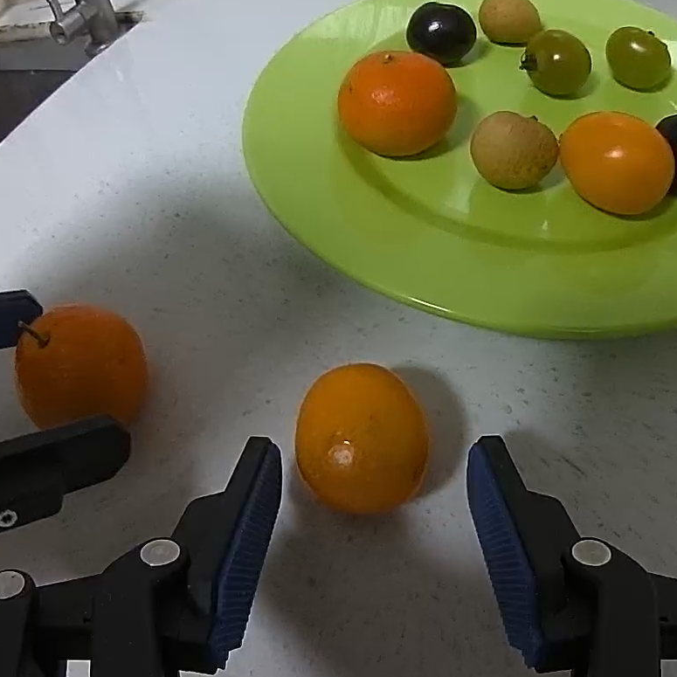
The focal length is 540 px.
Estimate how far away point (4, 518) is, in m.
0.086
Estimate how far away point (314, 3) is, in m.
0.287
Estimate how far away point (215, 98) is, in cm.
23.6
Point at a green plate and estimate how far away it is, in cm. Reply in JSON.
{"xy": [542, 307], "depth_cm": 13.4}
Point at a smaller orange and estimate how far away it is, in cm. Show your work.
Location: (362, 438)
Endpoints: (362, 363), (362, 515)
Span in the image = 515 - 363 = 152 px
Actual span ≈ 3.4 cm
Distance from the camera = focal length * actual span / span in the image = 540 * 3.4 / 152 = 12.1 cm
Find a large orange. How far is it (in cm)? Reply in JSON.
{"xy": [83, 365], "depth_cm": 12.3}
